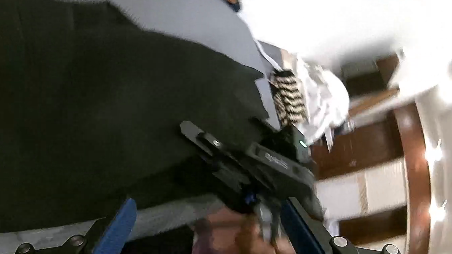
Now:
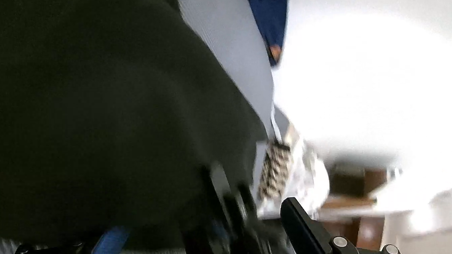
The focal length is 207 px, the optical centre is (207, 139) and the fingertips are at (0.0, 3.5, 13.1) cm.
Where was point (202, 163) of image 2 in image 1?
[176, 124]
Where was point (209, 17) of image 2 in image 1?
[150, 10]
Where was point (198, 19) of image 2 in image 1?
[142, 17]
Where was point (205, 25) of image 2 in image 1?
[148, 16]
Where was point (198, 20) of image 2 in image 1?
[142, 18]
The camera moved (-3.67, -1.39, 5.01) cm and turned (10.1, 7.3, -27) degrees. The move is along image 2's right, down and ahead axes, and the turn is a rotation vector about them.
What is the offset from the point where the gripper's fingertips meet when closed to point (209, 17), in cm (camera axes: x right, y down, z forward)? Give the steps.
Same point in image 1: (150, 10)
Lens distortion: too large to triangulate
Estimated depth: about 27.2 cm
Right of the camera: about 0.2 cm
Down from the camera: about -18.4 cm
From the fingertips = (right, down, depth) - fingertips = (0.2, -18.4, 27.2) - (0.0, 3.5, 13.1) = (0.2, -21.9, 14.1) cm
Between the fingers? no
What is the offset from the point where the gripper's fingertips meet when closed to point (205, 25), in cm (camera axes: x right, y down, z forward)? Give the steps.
Same point in image 1: (148, 16)
Lens distortion: too large to triangulate
Estimated depth: about 26.4 cm
Right of the camera: about -0.4 cm
Down from the camera: about -16.3 cm
From the fingertips = (right, down, depth) - fingertips = (-0.4, -16.3, 26.4) - (0.0, 3.5, 13.1) = (-0.4, -19.8, 13.3) cm
Between the fingers? no
